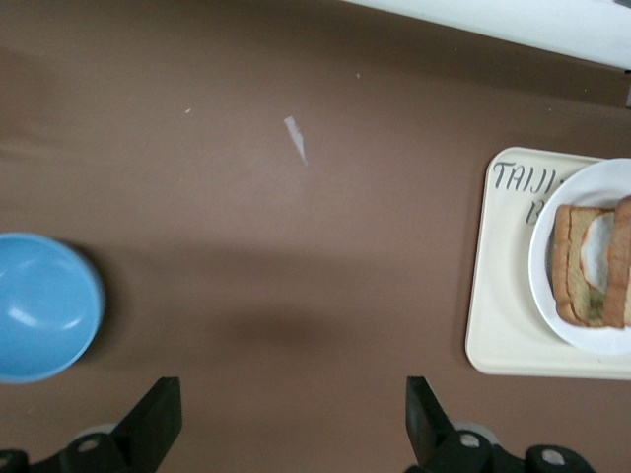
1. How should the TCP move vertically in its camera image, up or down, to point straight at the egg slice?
up
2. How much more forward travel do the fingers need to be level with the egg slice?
264 mm
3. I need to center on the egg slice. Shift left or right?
right
